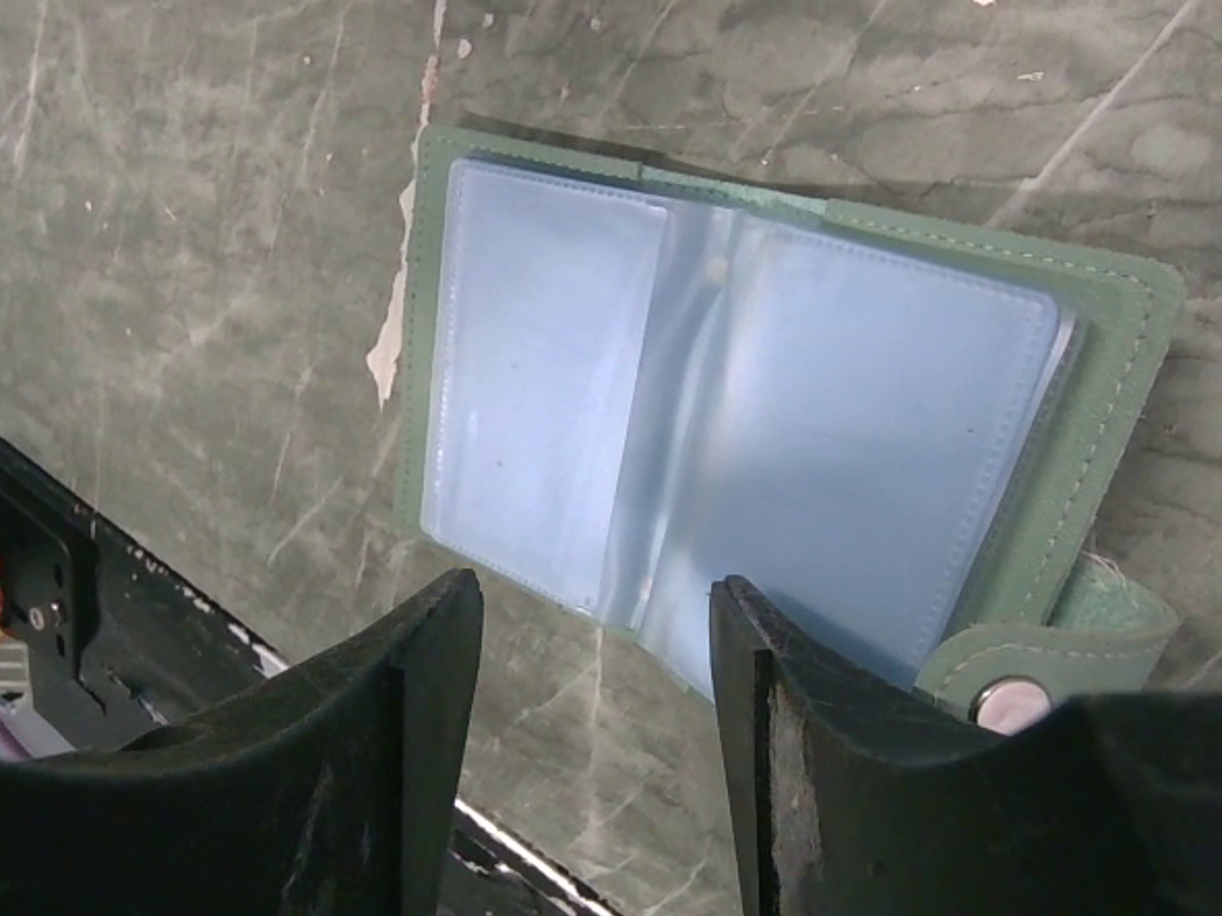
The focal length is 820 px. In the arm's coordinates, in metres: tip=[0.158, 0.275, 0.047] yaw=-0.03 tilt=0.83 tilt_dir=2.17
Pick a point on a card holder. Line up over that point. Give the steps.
Card holder: at (735, 414)
Where the gripper would land: (685, 542)
Offset right in the image ≈ 0.010 m
Offset up in the image ≈ 0.028 m
Image right, in the arm's axes = (cos(yaw), sin(yaw)) = (cos(-0.03), sin(-0.03)) = (1.000, -0.030)
Image up, in the arm's axes = (-sin(yaw), cos(yaw)) = (0.030, 1.000)
Move = offset right × image right + offset up × image up = 0.010 × (1.000, -0.030) + 0.028 × (0.030, 1.000) = (0.011, 0.028) m
Goal = tip + move = (0.158, 0.275) + (0.011, 0.028) = (0.169, 0.303) m
Distance to move = √(0.011² + 0.028²) = 0.030 m
Lined up already (within 0.02 m)? 0.030 ≥ 0.02, so no
